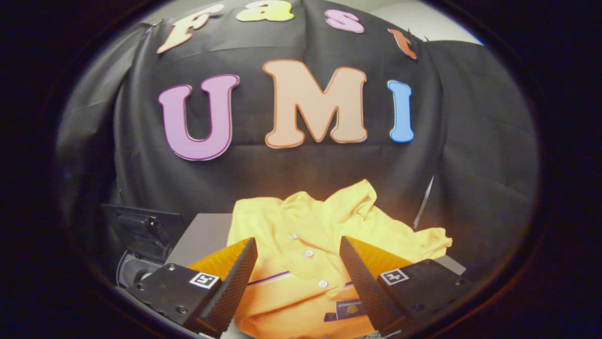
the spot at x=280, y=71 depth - 0.41 m
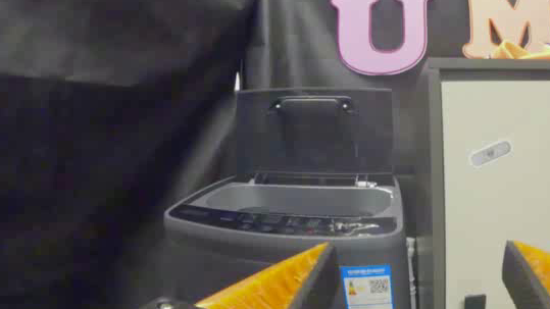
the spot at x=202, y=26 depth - 0.73 m
